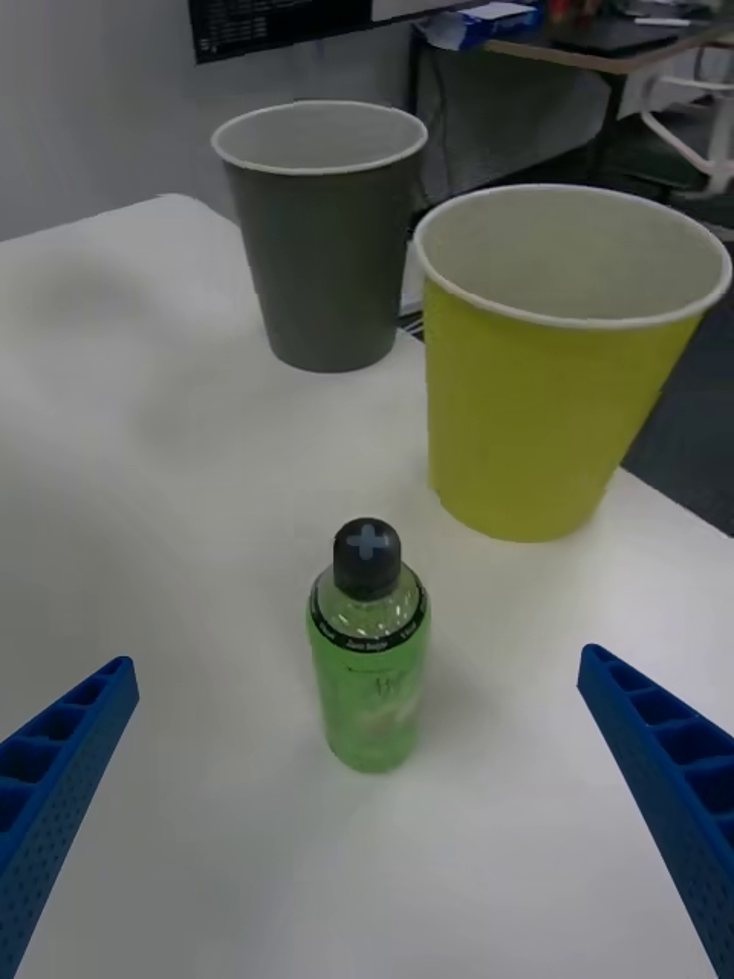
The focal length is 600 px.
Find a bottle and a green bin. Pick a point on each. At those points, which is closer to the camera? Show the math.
Bottle: pixel (369, 675), depth ≈ 28.5 cm
Green bin: pixel (560, 364), depth ≈ 36.3 cm
Depths: 28.5 < 36.3
Closer: bottle
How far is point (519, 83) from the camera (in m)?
2.574
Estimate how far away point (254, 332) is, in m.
0.752
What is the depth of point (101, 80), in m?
1.574
